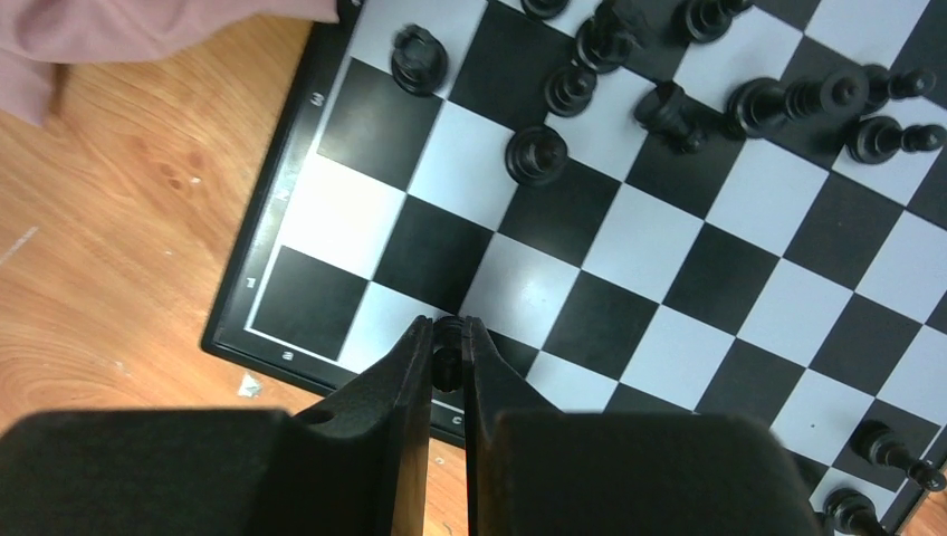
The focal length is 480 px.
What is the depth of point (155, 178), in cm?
16.7
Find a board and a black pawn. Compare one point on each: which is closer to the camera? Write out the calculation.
Board: at (711, 281), depth ≈ 16.6 cm
Black pawn: at (659, 111), depth ≈ 14.0 cm
Depths: 14.0 < 16.6
Closer to the camera: black pawn
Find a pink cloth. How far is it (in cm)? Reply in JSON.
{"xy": [54, 30], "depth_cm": 12.9}
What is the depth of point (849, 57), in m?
0.153
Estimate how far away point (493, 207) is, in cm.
15.8
